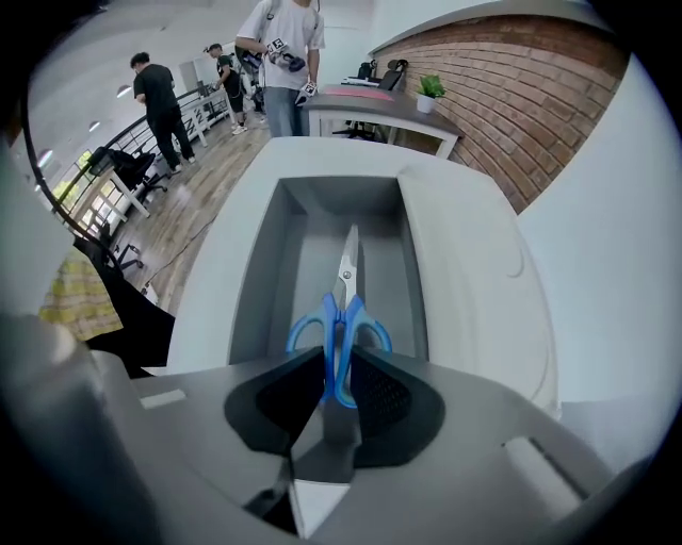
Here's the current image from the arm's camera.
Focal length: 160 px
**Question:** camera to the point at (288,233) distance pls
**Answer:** About 19.2 centimetres

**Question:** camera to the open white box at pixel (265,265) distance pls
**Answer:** About 14.7 centimetres

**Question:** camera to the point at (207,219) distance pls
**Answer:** About 111.8 centimetres

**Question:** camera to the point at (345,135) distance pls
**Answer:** About 173.7 centimetres

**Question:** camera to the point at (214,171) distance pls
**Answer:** About 142.9 centimetres

